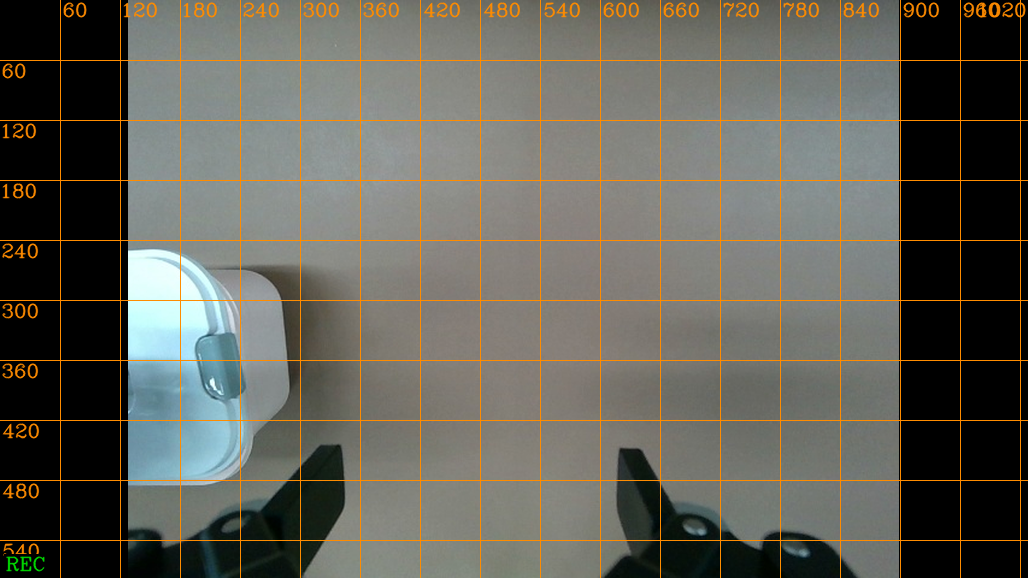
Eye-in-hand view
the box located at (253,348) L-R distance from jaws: 26.9 centimeters left.
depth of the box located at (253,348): 49.8 centimeters.
